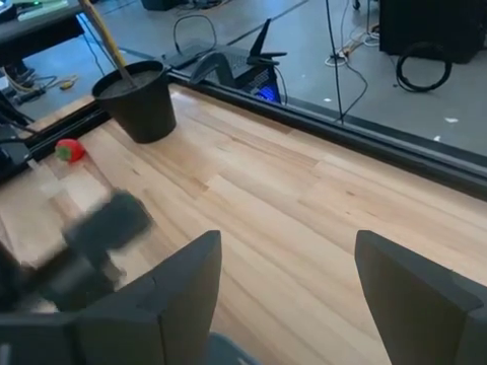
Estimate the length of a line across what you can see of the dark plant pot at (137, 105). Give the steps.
Physical size ≈ 9.5 cm
Edge pixels: (110, 115), (169, 92)
Size in pixels = √((169 − 110)² + (115 − 92)²) = 63 px
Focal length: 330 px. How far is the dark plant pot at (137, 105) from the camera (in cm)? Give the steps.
Depth = focal length × physical size ÷ size in pixels = 330 × 9.5 ÷ 63 = 49.8 cm
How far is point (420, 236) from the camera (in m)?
0.319
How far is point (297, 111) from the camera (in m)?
0.492
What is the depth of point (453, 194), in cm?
34.6
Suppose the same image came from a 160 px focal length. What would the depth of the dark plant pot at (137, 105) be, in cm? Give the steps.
Depth = focal length × physical size ÷ size in pixels = 160 × 9.5 ÷ 63 = 24.1 cm
